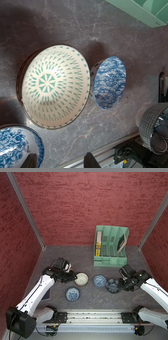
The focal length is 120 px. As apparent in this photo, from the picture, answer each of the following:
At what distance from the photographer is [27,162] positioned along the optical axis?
7.4 centimetres

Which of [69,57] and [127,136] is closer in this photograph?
[69,57]

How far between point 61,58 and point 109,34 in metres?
0.217

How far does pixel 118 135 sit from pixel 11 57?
0.443 m

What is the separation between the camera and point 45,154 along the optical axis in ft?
0.894

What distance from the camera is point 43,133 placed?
0.858 ft

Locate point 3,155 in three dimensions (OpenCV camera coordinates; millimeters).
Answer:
(-151, 128, 198)

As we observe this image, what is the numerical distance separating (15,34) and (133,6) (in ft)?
1.021

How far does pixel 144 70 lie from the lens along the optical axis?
20.89 inches

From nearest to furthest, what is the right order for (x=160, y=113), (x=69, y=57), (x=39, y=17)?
(x=69, y=57) < (x=39, y=17) < (x=160, y=113)

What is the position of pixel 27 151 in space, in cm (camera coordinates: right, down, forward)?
(-11.2, 12.5, 21.7)

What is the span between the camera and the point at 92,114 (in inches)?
14.36

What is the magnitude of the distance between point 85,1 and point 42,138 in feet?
1.019

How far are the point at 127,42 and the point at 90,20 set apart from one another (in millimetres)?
171

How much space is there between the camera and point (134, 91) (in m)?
0.505

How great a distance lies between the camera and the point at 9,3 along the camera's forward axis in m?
0.187

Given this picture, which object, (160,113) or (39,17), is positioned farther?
(160,113)

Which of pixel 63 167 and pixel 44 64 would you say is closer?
pixel 44 64

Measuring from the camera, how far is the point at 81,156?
361 mm

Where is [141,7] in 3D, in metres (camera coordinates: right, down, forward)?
(0.145, -0.187, 0.367)

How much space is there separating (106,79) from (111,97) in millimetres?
48

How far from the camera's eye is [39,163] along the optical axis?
8.01 inches

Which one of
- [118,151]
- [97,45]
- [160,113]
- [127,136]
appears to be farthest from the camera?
[127,136]
